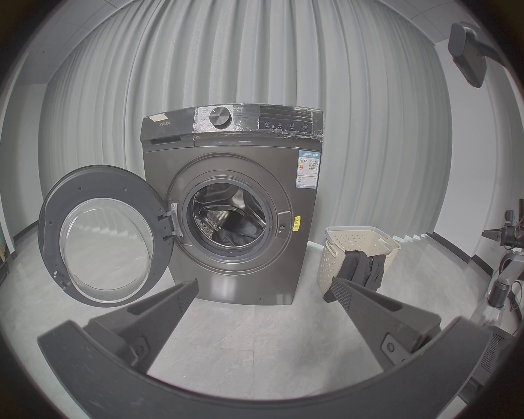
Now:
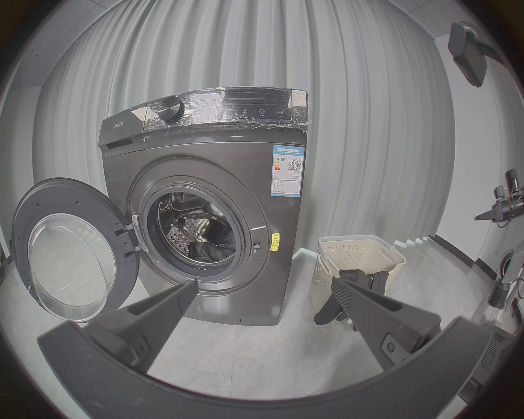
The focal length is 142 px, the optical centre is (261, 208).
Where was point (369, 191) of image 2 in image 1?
[370, 188]
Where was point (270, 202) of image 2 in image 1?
[294, 192]
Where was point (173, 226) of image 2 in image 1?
[196, 217]
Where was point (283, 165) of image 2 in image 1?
[305, 165]
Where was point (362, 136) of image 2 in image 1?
[363, 139]
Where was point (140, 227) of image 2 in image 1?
[179, 214]
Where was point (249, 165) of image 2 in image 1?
[281, 164]
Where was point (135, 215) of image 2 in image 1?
[174, 203]
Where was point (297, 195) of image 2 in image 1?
[314, 187]
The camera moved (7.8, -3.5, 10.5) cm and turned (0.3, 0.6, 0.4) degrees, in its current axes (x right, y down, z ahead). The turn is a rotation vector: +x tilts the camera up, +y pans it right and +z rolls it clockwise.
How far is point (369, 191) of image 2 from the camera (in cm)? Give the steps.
Match in image 1: (370, 188)
Lens distortion: too large to triangulate
Estimated depth ~ 90.0 cm
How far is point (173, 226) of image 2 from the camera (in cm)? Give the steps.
Match in image 1: (196, 217)
Lens distortion: too large to triangulate
Estimated depth ~ 65.1 cm
